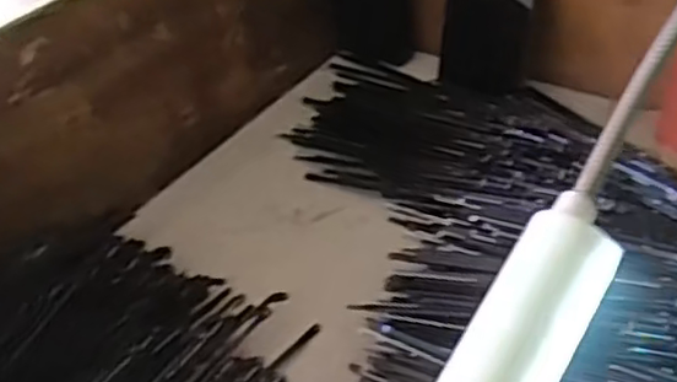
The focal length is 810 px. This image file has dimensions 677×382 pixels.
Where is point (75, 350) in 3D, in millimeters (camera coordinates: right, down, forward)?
(-139, 85, 452)

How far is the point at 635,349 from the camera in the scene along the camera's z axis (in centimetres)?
40.6

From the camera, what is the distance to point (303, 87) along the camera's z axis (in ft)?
2.27

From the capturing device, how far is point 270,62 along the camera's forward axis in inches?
26.35

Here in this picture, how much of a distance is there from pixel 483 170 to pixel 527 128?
0.200ft

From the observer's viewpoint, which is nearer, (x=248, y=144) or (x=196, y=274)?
(x=196, y=274)

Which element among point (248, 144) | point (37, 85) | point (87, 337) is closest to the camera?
point (87, 337)

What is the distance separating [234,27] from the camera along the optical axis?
0.63 meters

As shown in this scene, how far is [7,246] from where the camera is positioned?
506 millimetres

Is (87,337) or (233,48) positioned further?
(233,48)

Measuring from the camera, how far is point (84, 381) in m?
0.44

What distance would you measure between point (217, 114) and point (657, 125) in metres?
0.33

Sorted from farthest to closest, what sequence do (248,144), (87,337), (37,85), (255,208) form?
(248,144), (255,208), (37,85), (87,337)

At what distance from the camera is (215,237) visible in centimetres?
55.0

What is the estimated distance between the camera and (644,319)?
0.41m

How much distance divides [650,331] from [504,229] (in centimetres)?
10.7

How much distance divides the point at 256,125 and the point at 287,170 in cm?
7.3

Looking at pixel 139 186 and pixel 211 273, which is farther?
pixel 139 186

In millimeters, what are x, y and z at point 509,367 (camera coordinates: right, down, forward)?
(36, 37, 167)

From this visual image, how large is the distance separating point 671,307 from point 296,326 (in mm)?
209

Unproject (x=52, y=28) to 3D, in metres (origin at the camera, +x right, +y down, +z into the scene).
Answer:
(-0.172, -0.098, 0.513)

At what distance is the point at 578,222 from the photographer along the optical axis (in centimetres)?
18.1

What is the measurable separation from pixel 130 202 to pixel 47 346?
16.5 centimetres
